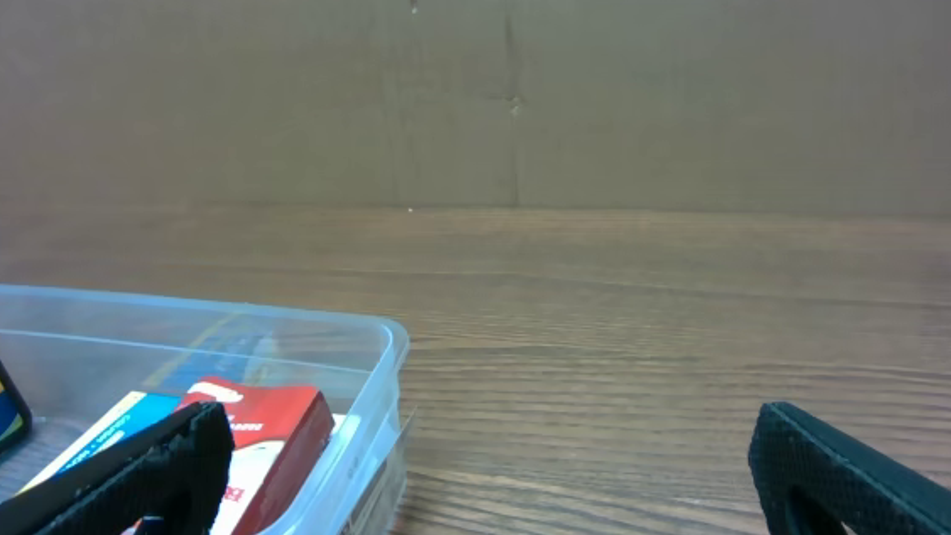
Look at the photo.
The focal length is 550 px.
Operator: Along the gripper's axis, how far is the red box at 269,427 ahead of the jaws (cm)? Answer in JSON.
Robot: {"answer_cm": 11.5}
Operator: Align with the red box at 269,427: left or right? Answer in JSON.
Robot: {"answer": "left"}
